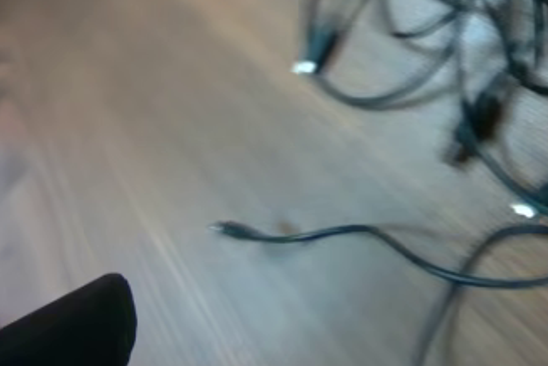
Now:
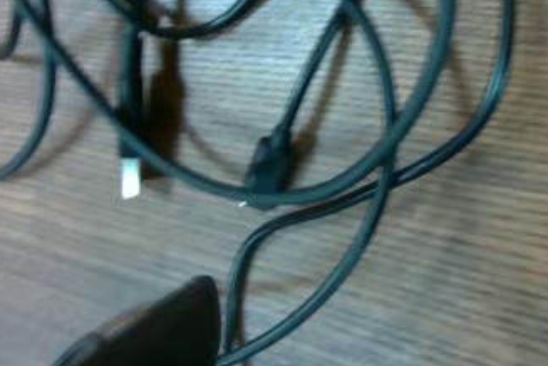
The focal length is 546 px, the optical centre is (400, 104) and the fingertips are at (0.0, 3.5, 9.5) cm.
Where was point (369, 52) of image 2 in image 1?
out of view
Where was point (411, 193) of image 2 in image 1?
out of view
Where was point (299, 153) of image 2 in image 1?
out of view
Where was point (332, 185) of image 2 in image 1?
out of view
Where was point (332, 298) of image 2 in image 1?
[544, 290]
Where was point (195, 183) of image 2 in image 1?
[491, 177]
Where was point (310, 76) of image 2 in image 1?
out of view
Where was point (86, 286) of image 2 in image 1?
[370, 197]
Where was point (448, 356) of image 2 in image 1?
out of view
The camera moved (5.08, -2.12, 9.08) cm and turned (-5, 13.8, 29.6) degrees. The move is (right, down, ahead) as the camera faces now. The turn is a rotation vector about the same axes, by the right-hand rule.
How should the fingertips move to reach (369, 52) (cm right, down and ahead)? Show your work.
Match in image 1: out of view, so can't triangulate
Estimated depth ~ 14.5 cm
Right of the camera = (x - centre x) * depth / focal length = (369 - 400) * 14.5 / 546 = -0.8 cm
Down from the camera = (y - centre y) * depth / focal length = (52 - 104) * 14.5 / 546 = -1.4 cm
Offset = (right, down, depth) - fingertips = (-0.8, -1.4, 14.5) - (0.0, 3.5, 9.5) = (-0.8, -4.9, 5.0) cm
Would closing now pinch that exact spot? no
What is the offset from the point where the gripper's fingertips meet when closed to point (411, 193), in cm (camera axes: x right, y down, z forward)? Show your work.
Match in image 1: out of view, so can't triangulate
Estimated depth ~ 14.3 cm
Right of the camera = (x - centre x) * depth / focal length = (411 - 400) * 14.3 / 546 = 0.3 cm
Down from the camera = (y - centre y) * depth / focal length = (193 - 104) * 14.3 / 546 = 2.3 cm
Offset = (right, down, depth) - fingertips = (0.3, 2.3, 14.3) - (0.0, 3.5, 9.5) = (0.3, -1.2, 4.8) cm
Would closing now pinch that exact spot? no
